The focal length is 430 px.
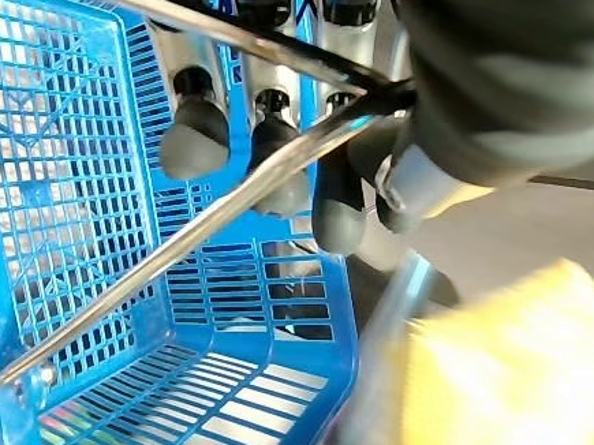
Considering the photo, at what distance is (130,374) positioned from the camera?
15.76 inches

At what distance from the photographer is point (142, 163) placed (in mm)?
446

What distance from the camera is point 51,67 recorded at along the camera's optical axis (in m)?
0.371

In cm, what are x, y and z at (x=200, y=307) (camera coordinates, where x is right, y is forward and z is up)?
(-10.5, 45.6, -9.2)

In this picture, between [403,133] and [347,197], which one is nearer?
[403,133]

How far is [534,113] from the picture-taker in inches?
2.44

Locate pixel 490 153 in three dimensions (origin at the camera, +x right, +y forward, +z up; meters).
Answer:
(0.032, 0.074, 0.012)

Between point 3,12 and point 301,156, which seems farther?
point 3,12

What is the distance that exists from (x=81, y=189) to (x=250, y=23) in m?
0.355

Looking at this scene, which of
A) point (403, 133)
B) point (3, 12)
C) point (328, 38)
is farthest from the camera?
point (3, 12)

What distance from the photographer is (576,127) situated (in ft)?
0.208

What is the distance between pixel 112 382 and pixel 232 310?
0.128 m

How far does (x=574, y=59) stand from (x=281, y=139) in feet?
0.295

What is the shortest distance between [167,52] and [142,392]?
1.104 ft

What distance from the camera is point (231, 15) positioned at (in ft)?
0.308

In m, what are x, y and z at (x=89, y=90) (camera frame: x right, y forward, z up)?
(-0.202, 0.403, 0.128)

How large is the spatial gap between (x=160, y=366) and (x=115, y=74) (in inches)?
11.69

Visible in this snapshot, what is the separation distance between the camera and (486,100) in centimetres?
6.4

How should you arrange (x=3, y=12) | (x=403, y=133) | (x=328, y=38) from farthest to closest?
(x=3, y=12) > (x=328, y=38) > (x=403, y=133)

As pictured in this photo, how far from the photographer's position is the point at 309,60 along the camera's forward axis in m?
0.098

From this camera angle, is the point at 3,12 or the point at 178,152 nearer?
the point at 178,152

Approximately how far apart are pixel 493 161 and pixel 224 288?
38.7cm

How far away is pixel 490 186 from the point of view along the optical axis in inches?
3.42
